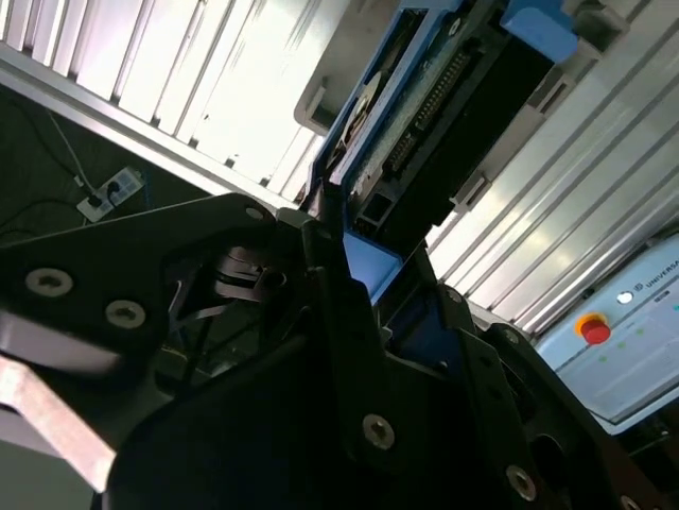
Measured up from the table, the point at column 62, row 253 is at 35.6 cm.
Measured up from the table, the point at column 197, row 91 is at 0.0 cm.
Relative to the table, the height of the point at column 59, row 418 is 37.7 cm.
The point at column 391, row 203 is 30.8 cm above the table.
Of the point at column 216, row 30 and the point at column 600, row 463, the point at column 216, row 30 is lower.
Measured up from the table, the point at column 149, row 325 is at 36.5 cm.
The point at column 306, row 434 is 37.4 cm above the table.
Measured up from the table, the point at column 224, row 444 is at 37.9 cm.
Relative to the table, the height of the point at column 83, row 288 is 36.2 cm.
